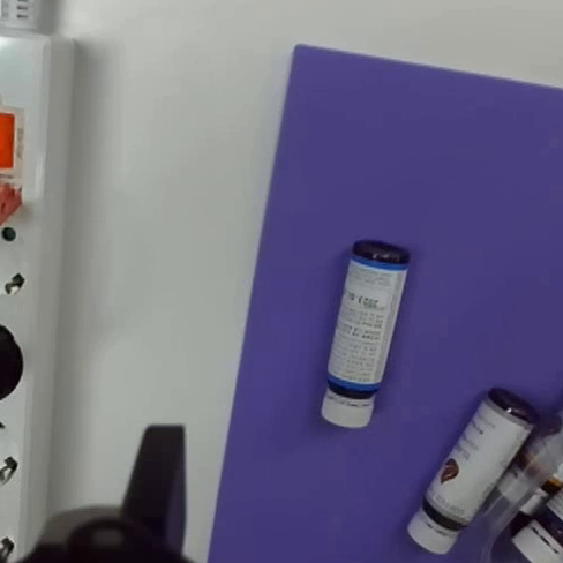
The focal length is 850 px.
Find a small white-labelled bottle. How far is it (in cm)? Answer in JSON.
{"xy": [502, 421], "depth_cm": 36.0}
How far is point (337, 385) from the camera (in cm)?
36.3
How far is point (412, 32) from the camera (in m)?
0.33
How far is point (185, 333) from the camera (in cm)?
37.6
